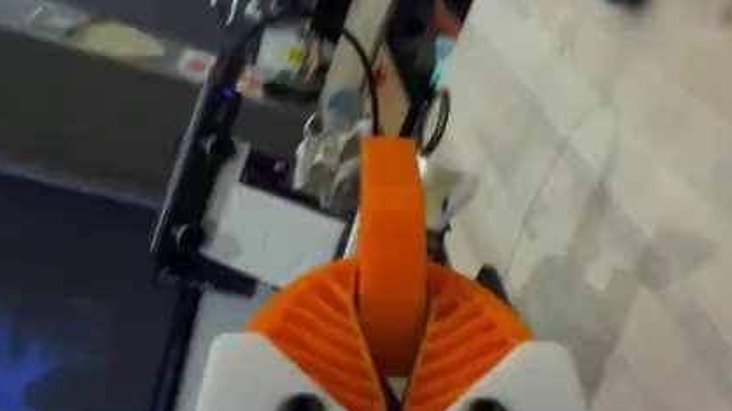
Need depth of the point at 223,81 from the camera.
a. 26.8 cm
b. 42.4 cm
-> b
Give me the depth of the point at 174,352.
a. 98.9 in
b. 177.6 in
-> a
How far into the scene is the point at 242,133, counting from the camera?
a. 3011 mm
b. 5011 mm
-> a
